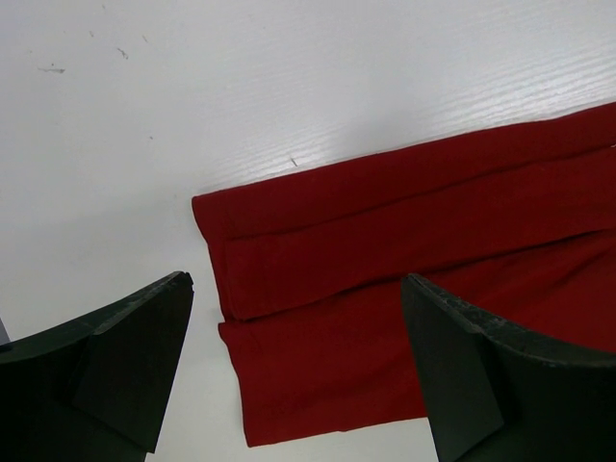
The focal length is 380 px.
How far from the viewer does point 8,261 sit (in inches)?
12.05

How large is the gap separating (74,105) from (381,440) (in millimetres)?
350

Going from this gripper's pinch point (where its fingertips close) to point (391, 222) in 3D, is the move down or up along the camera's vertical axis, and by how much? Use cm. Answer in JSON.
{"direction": "up", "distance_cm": 2.6}

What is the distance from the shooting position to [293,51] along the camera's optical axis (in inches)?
10.00

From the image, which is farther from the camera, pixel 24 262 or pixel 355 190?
pixel 24 262

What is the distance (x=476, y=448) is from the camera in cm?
8.4

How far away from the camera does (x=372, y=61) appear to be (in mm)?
250

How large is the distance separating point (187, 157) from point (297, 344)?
16.0 cm

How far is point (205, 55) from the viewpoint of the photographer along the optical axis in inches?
10.24

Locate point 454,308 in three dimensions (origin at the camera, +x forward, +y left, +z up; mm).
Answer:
(102, -39, -19)

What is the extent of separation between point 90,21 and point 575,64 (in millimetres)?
329

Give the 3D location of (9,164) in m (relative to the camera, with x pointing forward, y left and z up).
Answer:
(0.290, 0.235, 0.056)

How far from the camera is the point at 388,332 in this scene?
0.277 metres

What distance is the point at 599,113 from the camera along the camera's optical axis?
0.784 feet

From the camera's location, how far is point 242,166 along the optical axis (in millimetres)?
272

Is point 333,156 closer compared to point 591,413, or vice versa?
point 591,413

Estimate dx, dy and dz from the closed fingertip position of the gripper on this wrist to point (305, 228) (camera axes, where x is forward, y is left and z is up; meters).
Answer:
(0.120, -0.002, 0.022)

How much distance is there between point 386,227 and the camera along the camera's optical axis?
26.4 cm

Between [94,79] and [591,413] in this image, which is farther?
[94,79]

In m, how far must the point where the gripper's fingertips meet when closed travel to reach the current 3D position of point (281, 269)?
0.124

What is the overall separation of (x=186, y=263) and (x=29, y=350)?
220 mm

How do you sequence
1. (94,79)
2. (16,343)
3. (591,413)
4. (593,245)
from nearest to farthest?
1. (591,413)
2. (16,343)
3. (593,245)
4. (94,79)

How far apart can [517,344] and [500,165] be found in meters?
0.204

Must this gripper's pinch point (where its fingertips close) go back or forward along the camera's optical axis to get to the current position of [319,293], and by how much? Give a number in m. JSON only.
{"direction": "forward", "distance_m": 0.123}

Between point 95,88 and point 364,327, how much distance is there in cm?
26.3

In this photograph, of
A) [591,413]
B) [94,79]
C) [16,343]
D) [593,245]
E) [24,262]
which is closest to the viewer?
[591,413]

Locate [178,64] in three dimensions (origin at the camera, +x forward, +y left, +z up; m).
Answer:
(0.263, 0.093, 0.121)
